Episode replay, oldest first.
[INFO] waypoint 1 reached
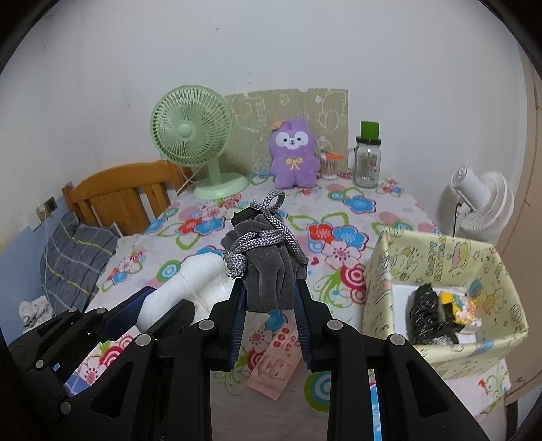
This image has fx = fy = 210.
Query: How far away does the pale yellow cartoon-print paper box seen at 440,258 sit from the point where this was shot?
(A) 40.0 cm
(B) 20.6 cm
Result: (B)
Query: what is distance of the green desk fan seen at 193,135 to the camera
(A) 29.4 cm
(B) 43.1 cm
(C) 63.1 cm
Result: (B)
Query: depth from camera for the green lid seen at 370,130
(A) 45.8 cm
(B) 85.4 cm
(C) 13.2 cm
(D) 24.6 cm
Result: (A)
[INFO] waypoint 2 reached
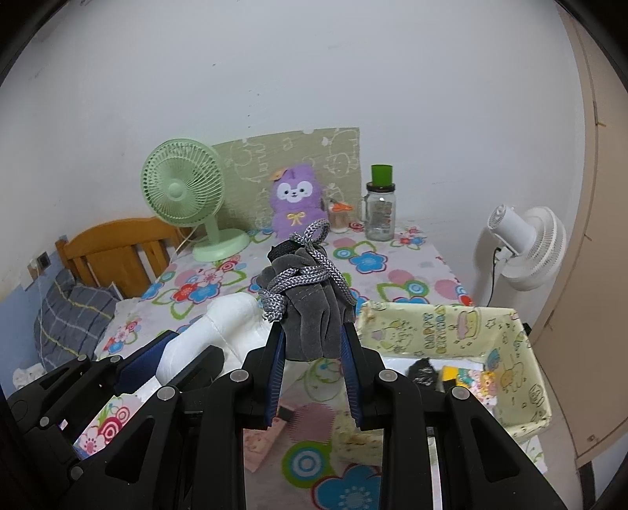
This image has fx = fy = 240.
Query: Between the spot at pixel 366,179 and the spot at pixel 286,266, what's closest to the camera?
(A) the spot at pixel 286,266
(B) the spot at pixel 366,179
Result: (A)
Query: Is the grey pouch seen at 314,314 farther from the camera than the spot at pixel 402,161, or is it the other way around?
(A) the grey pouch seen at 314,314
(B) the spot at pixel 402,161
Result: (B)
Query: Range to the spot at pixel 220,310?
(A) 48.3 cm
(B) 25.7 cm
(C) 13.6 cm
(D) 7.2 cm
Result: (C)
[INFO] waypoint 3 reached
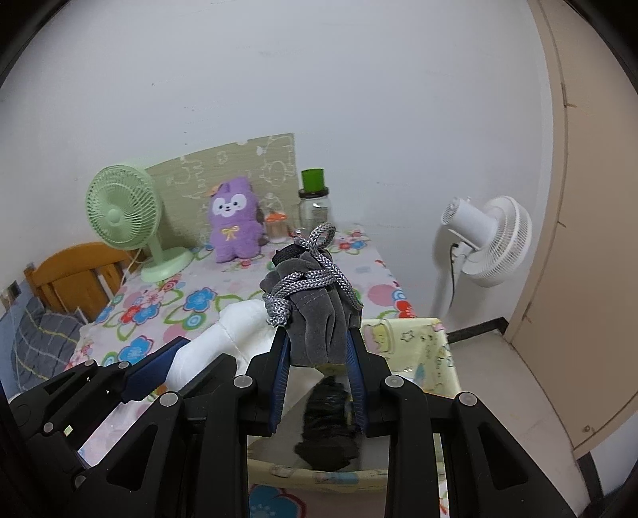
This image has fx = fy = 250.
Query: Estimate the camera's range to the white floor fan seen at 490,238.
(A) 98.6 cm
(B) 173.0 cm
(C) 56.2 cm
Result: (C)
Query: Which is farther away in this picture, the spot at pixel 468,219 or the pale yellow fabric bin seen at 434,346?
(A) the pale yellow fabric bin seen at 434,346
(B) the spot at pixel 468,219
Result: (B)
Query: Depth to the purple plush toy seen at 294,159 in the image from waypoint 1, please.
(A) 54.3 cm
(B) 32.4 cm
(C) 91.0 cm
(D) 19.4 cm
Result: (A)
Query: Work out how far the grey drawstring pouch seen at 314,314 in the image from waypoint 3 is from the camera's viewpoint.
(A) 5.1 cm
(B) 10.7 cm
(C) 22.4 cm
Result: (B)
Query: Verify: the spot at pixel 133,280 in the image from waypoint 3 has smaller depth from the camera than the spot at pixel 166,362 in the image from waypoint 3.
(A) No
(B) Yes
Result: (A)
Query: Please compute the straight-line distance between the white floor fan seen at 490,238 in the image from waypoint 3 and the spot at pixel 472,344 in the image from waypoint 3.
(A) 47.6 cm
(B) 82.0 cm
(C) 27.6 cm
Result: (B)
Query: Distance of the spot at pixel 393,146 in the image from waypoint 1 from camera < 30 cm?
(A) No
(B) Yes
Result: (A)
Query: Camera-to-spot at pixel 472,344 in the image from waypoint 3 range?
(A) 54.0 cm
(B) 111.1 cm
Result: (B)
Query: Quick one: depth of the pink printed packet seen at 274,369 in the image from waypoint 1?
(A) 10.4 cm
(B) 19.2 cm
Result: (B)
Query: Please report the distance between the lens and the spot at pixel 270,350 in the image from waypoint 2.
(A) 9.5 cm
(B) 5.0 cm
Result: (A)
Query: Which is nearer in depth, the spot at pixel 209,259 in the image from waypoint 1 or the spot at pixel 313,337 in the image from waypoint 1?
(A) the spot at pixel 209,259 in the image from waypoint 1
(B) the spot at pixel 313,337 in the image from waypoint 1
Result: (B)
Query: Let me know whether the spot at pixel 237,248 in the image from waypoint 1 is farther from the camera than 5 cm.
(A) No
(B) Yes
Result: (B)
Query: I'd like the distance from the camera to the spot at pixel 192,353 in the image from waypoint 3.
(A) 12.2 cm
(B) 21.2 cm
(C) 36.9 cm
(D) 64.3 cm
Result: (A)
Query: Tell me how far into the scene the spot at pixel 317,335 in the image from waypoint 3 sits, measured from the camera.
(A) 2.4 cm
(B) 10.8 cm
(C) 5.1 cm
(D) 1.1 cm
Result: (B)
